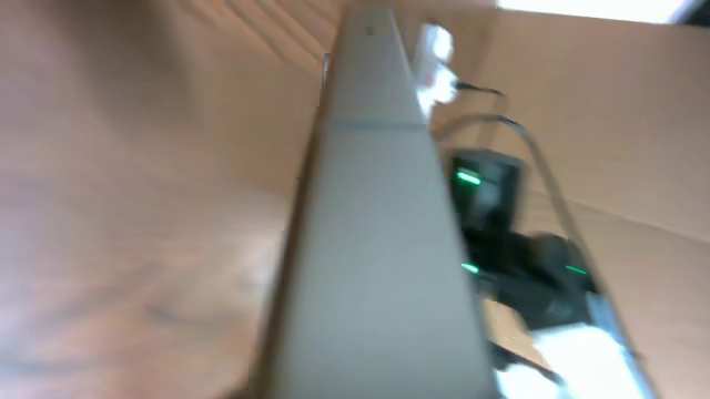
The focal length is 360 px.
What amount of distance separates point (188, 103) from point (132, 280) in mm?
134

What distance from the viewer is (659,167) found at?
78.1 cm

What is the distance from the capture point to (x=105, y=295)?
0.245 meters

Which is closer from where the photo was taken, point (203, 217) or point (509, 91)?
point (203, 217)

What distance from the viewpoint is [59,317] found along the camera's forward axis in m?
0.223

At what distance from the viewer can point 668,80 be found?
769 millimetres

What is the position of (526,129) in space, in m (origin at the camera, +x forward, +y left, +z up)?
(0.911, -0.429, 0.180)

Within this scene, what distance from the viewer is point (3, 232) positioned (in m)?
0.184

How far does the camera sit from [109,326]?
0.835 feet

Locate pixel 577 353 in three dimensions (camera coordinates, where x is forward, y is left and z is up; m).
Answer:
(0.290, -0.179, -0.125)

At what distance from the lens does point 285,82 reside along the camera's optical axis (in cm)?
32.7

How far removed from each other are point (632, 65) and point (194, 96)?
37.08 inches

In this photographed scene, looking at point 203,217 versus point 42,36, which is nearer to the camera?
point 42,36

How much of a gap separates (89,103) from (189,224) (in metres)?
0.117

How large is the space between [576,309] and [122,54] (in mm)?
357

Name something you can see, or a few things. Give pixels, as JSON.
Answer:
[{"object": "phone", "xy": [377, 222]}]

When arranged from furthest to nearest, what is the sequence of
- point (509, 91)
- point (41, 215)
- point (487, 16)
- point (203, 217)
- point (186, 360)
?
1. point (509, 91)
2. point (487, 16)
3. point (186, 360)
4. point (203, 217)
5. point (41, 215)

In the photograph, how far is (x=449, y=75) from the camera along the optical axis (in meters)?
0.551
